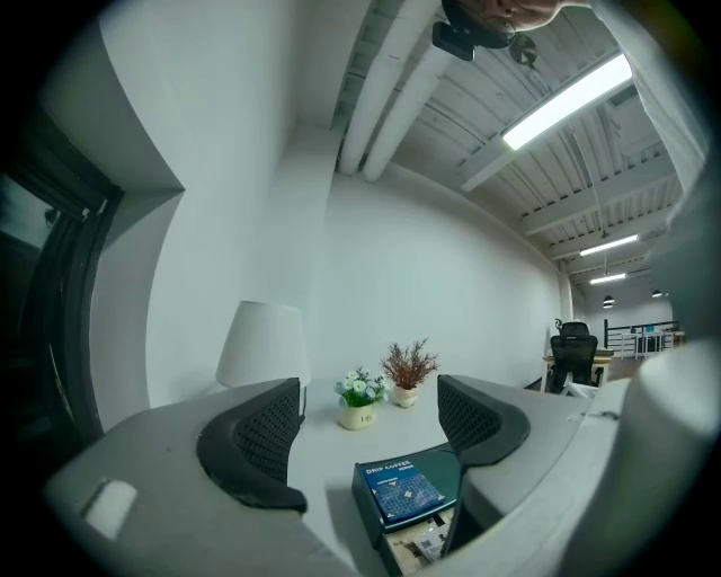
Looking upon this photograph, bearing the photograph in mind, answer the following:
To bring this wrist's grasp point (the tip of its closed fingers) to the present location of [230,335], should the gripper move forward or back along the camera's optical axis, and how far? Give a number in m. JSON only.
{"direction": "forward", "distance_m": 0.174}

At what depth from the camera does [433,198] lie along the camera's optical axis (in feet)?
5.205

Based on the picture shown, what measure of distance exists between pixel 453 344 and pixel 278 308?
1603 mm

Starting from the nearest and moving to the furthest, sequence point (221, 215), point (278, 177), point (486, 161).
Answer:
point (221, 215), point (278, 177), point (486, 161)

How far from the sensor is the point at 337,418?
1.612ft

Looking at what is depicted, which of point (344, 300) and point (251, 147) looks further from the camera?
point (344, 300)

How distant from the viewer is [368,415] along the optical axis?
46.4 centimetres

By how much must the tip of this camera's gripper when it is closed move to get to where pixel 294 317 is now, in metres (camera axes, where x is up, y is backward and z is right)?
(-0.005, -0.237, -0.152)

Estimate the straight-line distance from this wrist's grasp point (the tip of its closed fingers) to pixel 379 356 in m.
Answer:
1.216

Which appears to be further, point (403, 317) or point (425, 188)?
point (425, 188)

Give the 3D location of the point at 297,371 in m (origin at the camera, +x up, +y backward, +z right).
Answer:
(-0.163, -0.310, -0.128)

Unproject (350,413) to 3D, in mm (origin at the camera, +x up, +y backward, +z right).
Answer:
(-373, -448, -33)

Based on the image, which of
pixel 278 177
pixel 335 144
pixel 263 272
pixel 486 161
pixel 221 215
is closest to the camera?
pixel 221 215

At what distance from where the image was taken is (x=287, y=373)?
287 millimetres

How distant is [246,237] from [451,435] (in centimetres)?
100.8

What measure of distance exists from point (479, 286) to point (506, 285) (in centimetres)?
61.5

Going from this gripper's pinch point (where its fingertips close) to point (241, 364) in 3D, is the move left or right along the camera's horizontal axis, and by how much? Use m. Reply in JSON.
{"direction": "left", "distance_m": 0.222}

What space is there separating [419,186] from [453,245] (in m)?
0.704

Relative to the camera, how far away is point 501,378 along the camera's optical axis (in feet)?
5.379

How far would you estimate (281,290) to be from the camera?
87.8cm

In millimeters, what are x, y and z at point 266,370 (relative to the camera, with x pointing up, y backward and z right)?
(-143, -264, -170)

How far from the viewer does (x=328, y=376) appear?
1108 mm

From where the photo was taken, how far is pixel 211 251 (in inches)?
18.56

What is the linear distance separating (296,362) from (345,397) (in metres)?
0.234

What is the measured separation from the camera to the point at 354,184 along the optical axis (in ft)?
4.420

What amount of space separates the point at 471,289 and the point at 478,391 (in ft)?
6.168

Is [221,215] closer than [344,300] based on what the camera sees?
Yes
